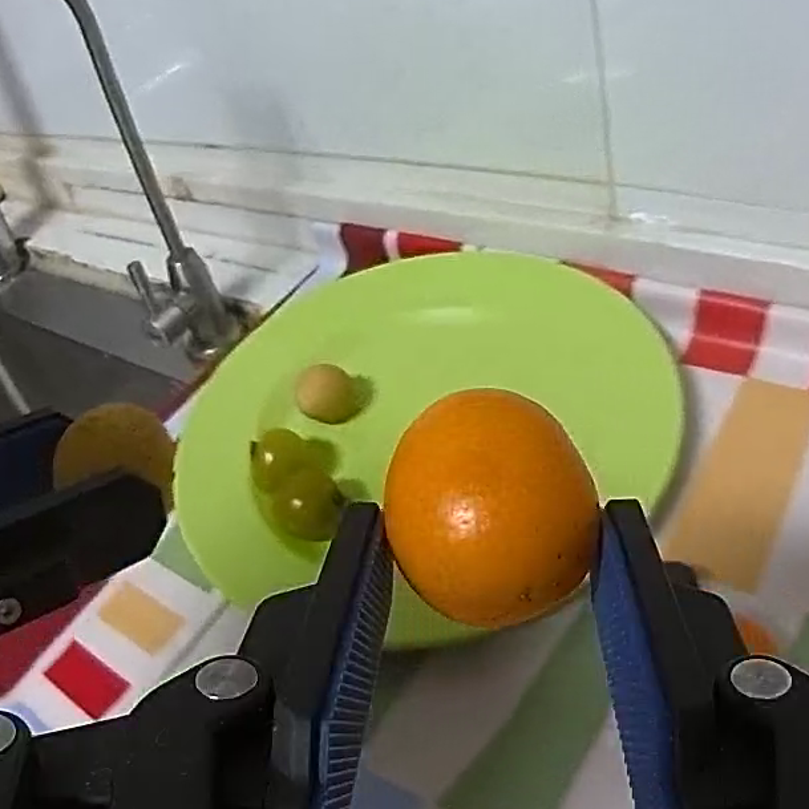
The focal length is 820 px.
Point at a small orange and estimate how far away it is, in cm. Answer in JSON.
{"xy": [489, 496], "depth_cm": 10.5}
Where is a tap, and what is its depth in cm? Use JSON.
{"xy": [186, 310], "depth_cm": 43.7}
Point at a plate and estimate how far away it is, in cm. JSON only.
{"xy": [423, 328], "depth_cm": 39.8}
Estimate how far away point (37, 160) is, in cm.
62.1
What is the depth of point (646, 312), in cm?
38.6
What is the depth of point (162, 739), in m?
0.07
